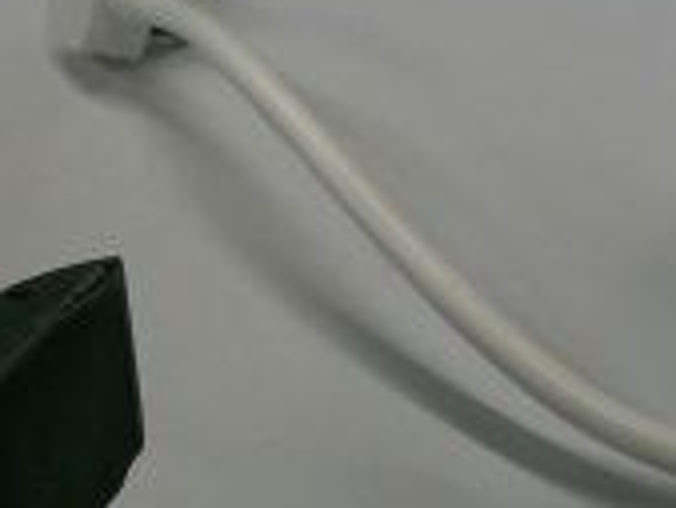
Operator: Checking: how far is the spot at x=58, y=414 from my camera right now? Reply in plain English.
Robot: Its depth is about 3.2 inches.
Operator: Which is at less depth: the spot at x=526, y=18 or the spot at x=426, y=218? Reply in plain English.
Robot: Closer: the spot at x=426, y=218
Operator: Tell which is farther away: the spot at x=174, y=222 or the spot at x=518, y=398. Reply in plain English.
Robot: My answer is the spot at x=174, y=222.
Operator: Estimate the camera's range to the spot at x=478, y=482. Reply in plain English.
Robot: It's about 5.7 inches away.
